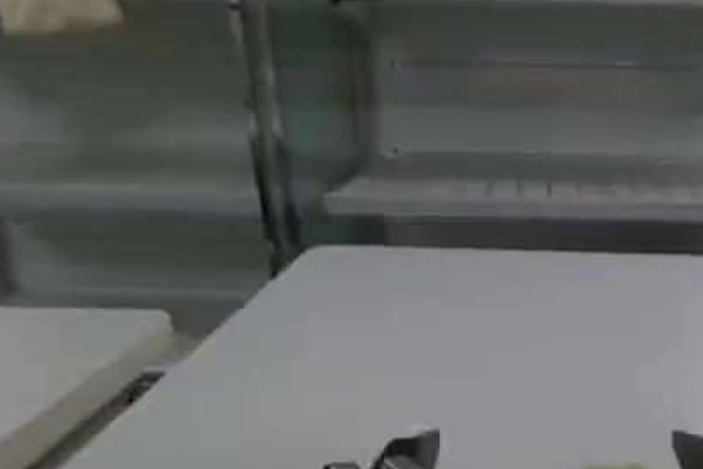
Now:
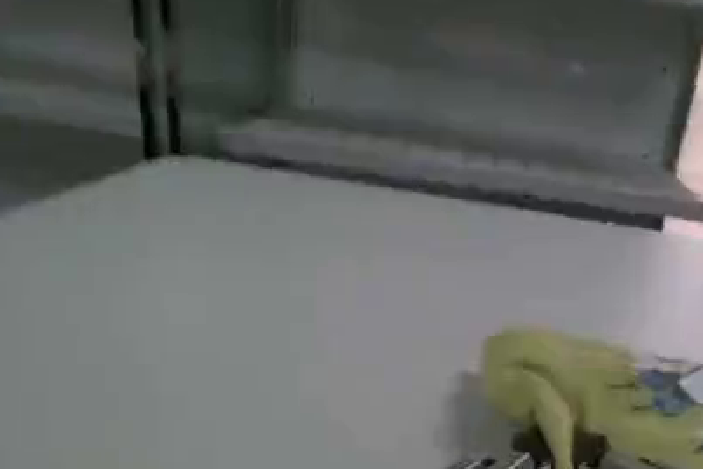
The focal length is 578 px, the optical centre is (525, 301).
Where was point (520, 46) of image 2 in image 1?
[588, 69]
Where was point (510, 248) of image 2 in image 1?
[640, 303]
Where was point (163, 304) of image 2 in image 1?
[364, 415]
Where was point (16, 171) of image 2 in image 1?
[149, 252]
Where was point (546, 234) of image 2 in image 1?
[669, 280]
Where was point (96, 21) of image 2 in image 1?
[202, 110]
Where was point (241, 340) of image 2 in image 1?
[442, 446]
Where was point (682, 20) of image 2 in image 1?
out of view
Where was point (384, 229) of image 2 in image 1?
[519, 299]
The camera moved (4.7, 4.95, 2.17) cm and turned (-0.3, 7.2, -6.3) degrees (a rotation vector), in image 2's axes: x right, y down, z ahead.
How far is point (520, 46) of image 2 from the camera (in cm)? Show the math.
In image 1: (588, 69)
Lens distortion: small
Without the rotation = (588, 69) rotated by (0.3, -7.2, 6.3) degrees = (540, 72)
Disparity in y = 72 − 46 = 26 px
Pixels from centre = 72 − 301 = -229 px
Depth = (focal length × move down − pixels from centre × move ahead) / disparity = (578 × 4.95 − (-229) × 2.17) / 26 = (2861.1 − (-496.93)) / 26 = 3358.03 / 26 = 129.2 cm
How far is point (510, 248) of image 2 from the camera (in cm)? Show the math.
In image 1: (640, 303)
Lens distortion: small
Without the rotation = (640, 303) rotated by (0.3, -7.2, 6.3) degrees = (565, 308)
Disparity in y = 308 − 248 = 60 px
Pixels from centre = 308 − 301 = 7 px
Depth = (focal length × move down − pixels from centre × move ahead) / disparity = (578 × 4.95 − 7 × 2.17) / 60 = (2861.1 − 15.19) / 60 = 2845.91 / 60 = 47.4 cm
